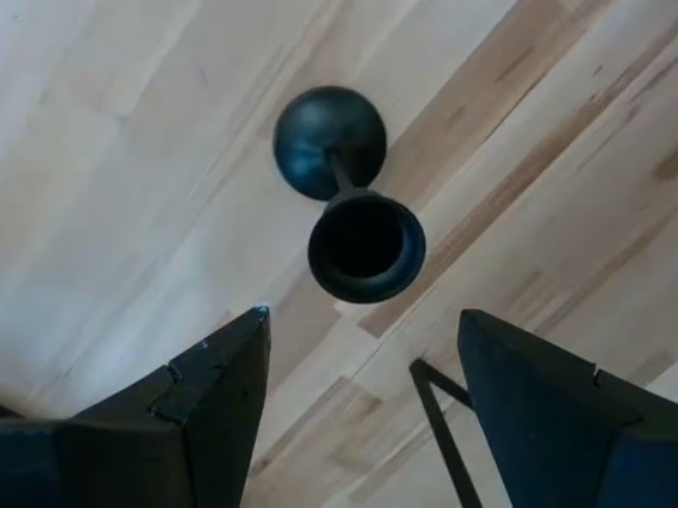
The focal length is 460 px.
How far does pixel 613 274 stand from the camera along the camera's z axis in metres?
0.337

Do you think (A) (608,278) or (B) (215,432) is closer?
(B) (215,432)

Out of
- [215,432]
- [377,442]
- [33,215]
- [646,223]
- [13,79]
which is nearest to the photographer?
[215,432]

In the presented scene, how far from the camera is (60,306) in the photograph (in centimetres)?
31.0

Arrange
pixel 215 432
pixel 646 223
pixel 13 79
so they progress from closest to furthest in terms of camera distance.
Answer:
pixel 215 432 < pixel 13 79 < pixel 646 223

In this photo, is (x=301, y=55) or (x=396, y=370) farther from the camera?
(x=396, y=370)

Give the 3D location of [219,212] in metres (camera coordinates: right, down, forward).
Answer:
(-0.078, -0.027, 0.295)

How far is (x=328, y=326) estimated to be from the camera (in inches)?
13.15

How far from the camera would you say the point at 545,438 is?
0.073 metres

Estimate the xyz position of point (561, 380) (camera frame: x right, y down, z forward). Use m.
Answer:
(0.034, 0.019, 0.071)

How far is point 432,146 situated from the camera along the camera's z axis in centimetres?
29.1

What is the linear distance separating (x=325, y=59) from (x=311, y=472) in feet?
1.061

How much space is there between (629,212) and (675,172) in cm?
3.7

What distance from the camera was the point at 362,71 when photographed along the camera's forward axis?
27.0 cm

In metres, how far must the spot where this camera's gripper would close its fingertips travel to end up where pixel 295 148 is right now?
0.180

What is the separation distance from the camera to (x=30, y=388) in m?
0.333

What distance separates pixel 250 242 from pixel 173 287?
0.064 m

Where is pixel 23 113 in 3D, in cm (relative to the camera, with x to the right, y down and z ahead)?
(-18.6, -8.3, 26.1)

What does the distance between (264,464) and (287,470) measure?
0.80 inches

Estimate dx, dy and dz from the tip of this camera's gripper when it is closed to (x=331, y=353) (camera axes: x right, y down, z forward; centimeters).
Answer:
(-1.2, 5.5, 23.4)

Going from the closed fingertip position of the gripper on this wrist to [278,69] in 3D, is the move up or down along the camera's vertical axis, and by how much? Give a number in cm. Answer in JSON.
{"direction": "up", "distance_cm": 12.7}

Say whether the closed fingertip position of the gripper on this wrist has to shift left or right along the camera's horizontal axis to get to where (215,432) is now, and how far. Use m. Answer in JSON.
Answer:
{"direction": "left", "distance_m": 0.025}

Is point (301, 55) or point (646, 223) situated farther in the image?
point (646, 223)

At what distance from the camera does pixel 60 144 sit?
10.62 inches

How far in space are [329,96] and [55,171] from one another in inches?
6.88

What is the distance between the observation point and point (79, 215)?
0.287 meters

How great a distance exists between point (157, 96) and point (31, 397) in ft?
0.816
